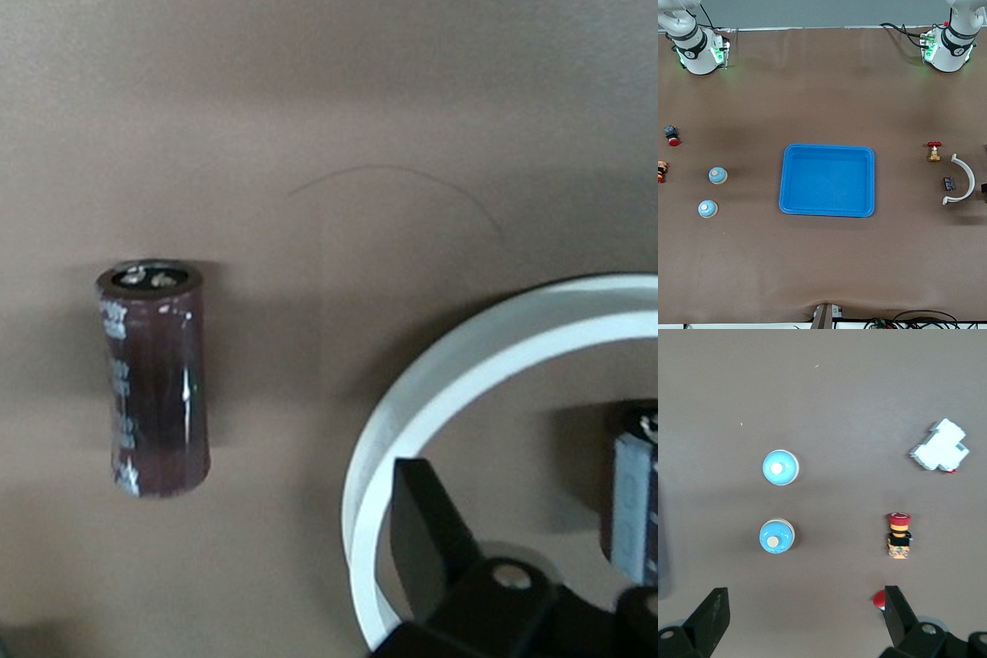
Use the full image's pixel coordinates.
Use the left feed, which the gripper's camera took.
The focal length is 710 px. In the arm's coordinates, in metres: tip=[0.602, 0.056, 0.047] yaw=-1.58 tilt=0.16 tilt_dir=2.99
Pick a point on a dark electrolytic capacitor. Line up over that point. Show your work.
Dark electrolytic capacitor: pixel (153, 376)
Going straight down, the gripper lands at: (193, 425)
Error right in the picture ≈ -0.009 m
Error up in the picture ≈ 0.018 m
Picture right, in the arm's axes = (cos(yaw), sin(yaw)) = (cos(-1.58), sin(-1.58)) = (-0.009, -1.000)
Picture up, in the arm's axes = (-sin(yaw), cos(yaw)) = (1.000, -0.009)
Move = error right × picture right + error up × picture up = -0.009 × (-0.009, -1.000) + 0.018 × (1.000, -0.009) = (0.018, 0.009) m
New position = tip + move = (0.602, 0.056) + (0.018, 0.009) = (0.620, 0.065) m
Length of the move = √(0.018² + 0.009²) = 0.02012 m
Already lined up (within 0.02 m)? 0.02012 ≥ 0.02, so no
